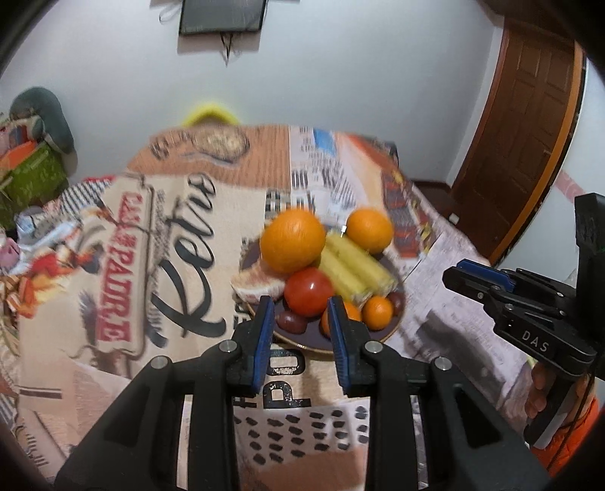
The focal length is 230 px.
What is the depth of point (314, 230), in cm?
21.1
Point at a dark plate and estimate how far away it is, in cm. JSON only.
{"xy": [312, 340], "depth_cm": 20.1}
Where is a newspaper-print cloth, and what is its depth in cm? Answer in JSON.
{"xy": [127, 285], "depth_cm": 20.4}
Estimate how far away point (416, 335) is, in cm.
23.5
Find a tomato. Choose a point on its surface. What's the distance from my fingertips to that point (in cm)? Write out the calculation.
Where the fingertips would meet: at (302, 304), depth ≈ 13.1 cm
Tomato: at (307, 292), depth ≈ 20.7 cm
Forward = object depth - fingertip depth = 20.7 - 13.1 = 7.6 cm
Right of the fingertips ≈ 0.4 cm
Down from the fingertips ≈ 0.9 cm
Distance = √(forward² + right² + down²) = √(7.6² + 0.4² + 0.9²) = 7.7 cm
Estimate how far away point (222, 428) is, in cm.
4.3
